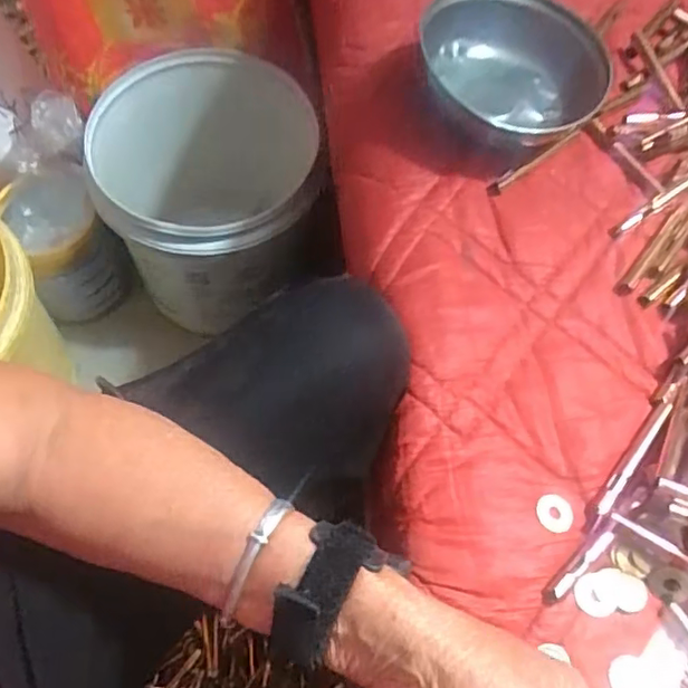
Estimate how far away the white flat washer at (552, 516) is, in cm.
37.1
